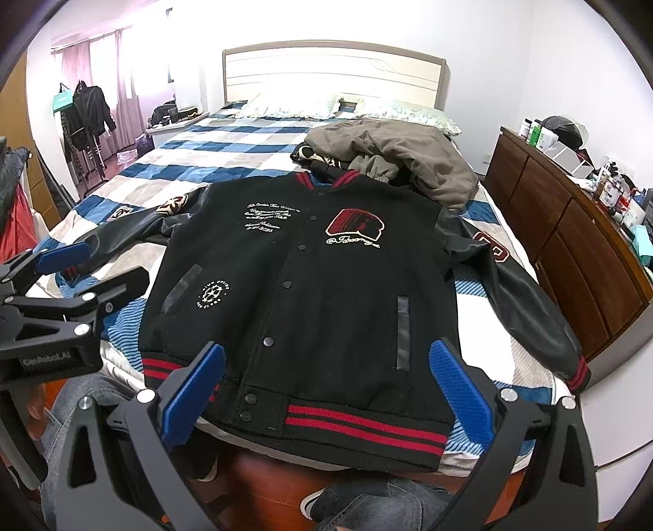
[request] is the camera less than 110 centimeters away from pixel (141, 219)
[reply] Yes.
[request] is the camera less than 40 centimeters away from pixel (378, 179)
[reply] No.
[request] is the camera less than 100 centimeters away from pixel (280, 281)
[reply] Yes.
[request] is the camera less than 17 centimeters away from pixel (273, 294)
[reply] No.
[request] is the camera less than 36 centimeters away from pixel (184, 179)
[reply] No.
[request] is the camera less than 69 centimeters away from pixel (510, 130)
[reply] No.
